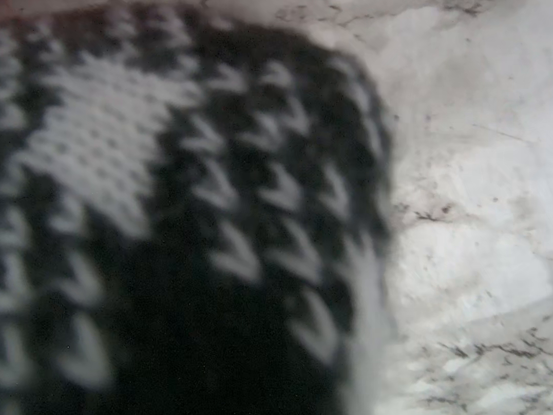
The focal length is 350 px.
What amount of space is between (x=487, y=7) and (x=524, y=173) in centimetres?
6.9

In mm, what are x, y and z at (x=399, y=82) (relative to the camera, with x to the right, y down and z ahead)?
(54, -52, 157)

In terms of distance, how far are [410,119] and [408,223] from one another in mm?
44

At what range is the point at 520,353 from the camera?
179 millimetres

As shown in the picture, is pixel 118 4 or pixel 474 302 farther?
pixel 474 302

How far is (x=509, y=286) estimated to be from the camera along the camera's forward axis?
173 mm

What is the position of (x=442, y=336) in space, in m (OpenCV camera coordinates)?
(0.078, 0.057, 0.178)

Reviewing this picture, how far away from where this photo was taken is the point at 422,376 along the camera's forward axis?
0.594 feet

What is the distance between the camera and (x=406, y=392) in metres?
0.182

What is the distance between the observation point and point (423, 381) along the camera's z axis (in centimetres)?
18.1

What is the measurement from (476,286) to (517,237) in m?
0.027

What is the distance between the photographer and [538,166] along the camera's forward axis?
0.540ft

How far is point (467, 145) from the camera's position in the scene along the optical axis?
162 mm

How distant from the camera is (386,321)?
17.5cm

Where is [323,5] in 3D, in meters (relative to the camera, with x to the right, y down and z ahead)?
(0.020, -0.083, 0.151)

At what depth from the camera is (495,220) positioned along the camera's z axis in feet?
0.552

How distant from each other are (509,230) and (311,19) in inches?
4.95

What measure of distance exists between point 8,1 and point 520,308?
0.275 metres

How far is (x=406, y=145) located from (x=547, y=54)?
2.62 inches
